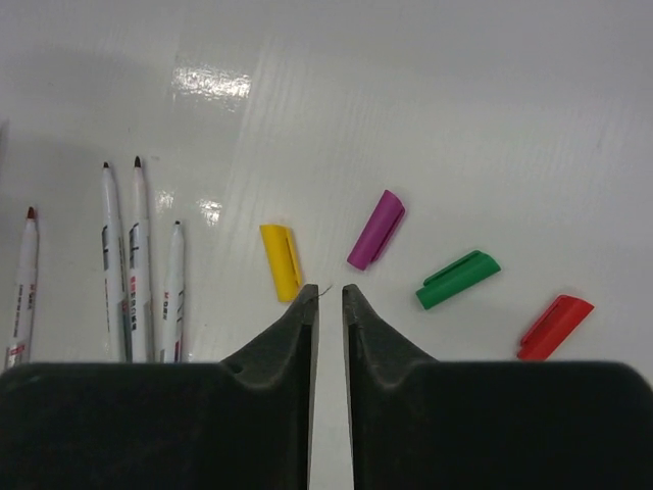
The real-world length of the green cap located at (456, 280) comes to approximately 4.1 centimetres.
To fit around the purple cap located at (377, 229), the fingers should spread 1.4 centimetres.
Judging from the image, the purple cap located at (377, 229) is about 4.2 centimetres long.
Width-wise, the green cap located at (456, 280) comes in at 1.5 centimetres.
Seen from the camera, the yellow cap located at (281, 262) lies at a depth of 20.8 centimetres.
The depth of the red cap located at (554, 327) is 19.1 centimetres.
